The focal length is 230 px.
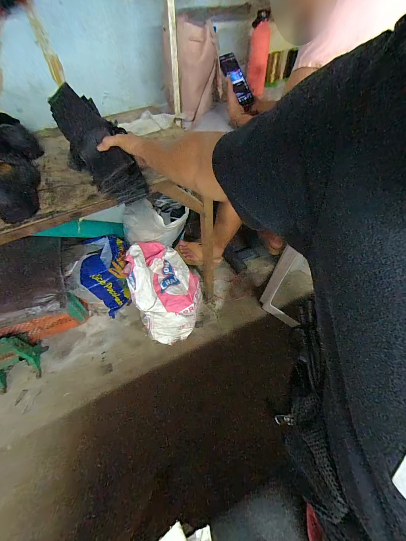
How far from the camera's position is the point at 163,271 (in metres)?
1.03

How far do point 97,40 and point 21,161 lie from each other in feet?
1.87

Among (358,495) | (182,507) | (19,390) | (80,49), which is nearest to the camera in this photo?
(358,495)

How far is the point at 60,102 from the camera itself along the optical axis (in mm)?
518

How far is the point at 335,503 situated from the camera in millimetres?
236

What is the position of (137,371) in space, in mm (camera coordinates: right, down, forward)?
(-294, 453, 1029)

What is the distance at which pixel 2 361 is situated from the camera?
957 mm

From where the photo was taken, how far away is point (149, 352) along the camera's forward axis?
1086mm

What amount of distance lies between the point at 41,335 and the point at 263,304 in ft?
3.59

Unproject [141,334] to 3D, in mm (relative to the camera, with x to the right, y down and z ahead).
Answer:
(-308, 318, 1141)

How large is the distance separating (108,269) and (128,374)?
1.552 ft

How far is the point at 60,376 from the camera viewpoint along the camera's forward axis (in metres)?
1.01

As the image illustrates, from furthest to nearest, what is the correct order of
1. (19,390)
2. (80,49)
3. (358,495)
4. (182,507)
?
(19,390) → (80,49) → (182,507) → (358,495)

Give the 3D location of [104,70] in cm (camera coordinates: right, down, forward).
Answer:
(-38.5, -78.3, 89.6)

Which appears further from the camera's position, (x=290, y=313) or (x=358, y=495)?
(x=290, y=313)

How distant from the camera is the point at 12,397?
952mm

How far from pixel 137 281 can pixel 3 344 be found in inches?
24.14

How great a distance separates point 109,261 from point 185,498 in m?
0.84

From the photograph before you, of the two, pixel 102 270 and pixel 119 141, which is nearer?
pixel 119 141

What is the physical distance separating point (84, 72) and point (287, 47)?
0.88m

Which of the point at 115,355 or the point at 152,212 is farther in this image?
the point at 115,355

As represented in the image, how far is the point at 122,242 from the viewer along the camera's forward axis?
1.13m

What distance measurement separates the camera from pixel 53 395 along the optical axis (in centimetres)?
97.1
